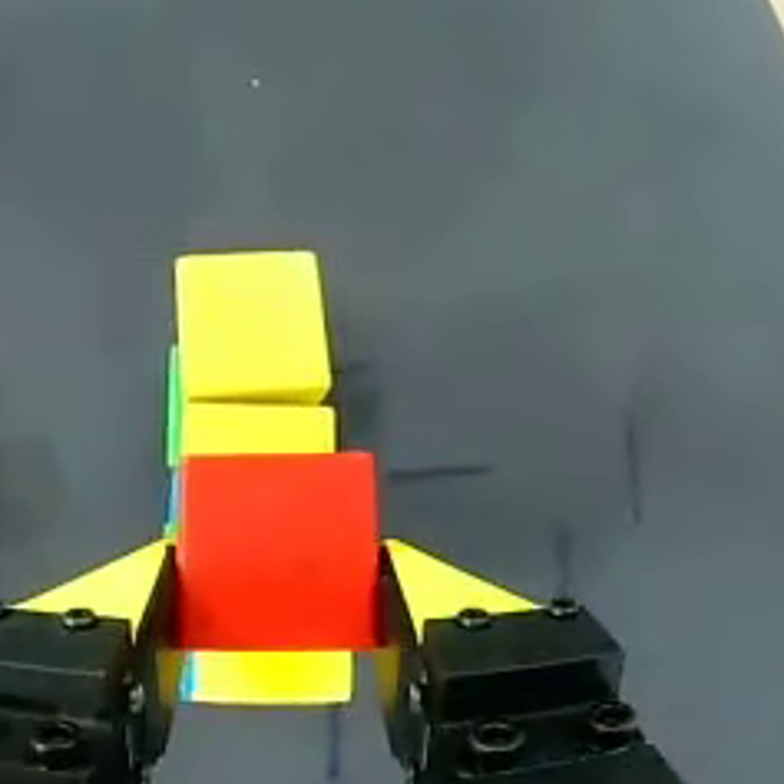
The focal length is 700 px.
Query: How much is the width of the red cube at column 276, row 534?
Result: Approximately 3 centimeters
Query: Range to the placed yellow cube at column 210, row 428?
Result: Approximately 13 centimeters
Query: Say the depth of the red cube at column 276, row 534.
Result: Approximately 10 centimeters
